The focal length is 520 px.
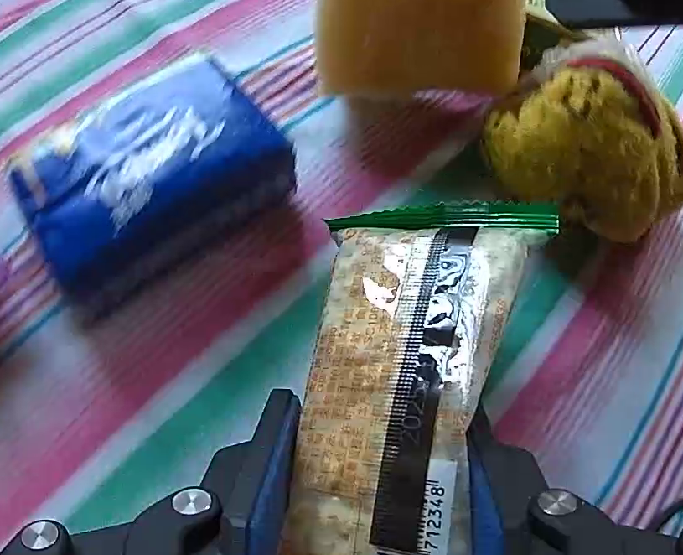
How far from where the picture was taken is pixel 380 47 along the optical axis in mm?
145

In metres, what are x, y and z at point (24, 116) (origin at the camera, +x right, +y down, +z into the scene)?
(-0.120, -0.059, 0.161)

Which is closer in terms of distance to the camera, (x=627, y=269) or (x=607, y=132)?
(x=607, y=132)

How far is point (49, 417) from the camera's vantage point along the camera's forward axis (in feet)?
0.397

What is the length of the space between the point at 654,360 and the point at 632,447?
0.103 feet

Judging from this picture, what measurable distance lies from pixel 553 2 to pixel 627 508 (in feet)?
0.455

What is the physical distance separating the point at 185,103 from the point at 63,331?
7.3cm

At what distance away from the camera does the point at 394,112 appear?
0.579 feet

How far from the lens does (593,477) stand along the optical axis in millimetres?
129

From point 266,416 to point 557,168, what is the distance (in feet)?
0.335

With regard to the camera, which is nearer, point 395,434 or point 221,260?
point 395,434

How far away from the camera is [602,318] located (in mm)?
150

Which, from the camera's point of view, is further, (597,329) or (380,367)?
(597,329)

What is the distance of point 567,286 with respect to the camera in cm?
15.4

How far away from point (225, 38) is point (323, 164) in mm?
75

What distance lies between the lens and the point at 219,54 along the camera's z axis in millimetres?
182

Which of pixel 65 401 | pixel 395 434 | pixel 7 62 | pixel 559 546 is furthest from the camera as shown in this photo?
pixel 7 62

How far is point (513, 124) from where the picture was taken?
141mm

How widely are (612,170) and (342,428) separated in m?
0.101

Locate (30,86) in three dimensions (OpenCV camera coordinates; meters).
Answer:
(-0.124, -0.074, 0.167)

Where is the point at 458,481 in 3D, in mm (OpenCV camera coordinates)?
(22, 39, 91)

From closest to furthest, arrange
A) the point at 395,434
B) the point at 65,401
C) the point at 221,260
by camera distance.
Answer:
the point at 395,434
the point at 65,401
the point at 221,260

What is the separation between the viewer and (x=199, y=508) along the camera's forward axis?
76 mm
